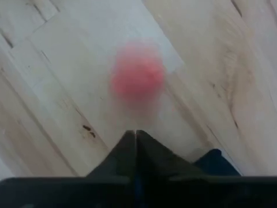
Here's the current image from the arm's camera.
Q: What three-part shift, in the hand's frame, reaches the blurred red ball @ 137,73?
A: right 0.2 cm, up 3.3 cm, forward 2.1 cm
